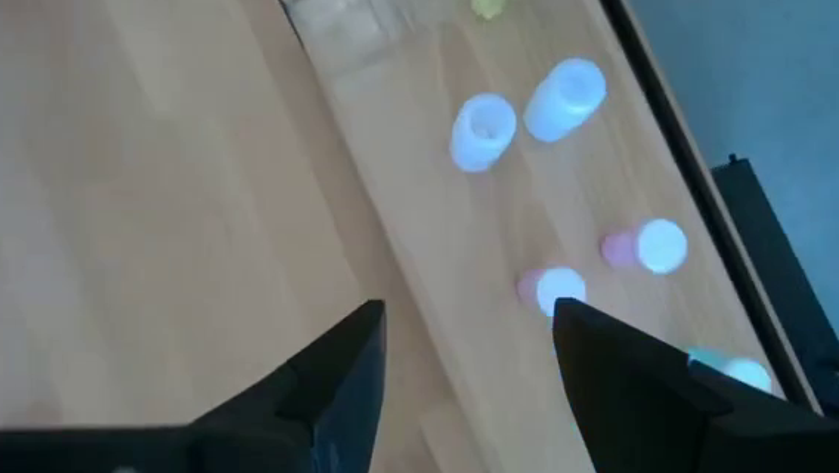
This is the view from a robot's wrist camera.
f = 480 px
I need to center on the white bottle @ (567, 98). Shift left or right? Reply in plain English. To grasp the white bottle @ (567, 98), the jaws have to slide right.
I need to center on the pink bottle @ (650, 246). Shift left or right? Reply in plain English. To grasp the pink bottle @ (650, 246), the jaws have to slide right.
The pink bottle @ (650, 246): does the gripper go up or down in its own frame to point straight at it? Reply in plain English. To aim directly at the pink bottle @ (650, 246), the end effector must shift, in its own frame, down.
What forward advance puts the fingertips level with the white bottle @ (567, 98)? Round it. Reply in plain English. Along where the gripper points, the separation between its tips and the white bottle @ (567, 98) is 17 cm.
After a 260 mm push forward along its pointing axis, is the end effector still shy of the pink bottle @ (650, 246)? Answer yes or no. no
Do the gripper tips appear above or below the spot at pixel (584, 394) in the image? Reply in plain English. The gripper tips appear above the spot at pixel (584, 394) in the image.
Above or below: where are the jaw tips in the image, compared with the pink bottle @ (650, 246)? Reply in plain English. The jaw tips appear below the pink bottle @ (650, 246) in the image.
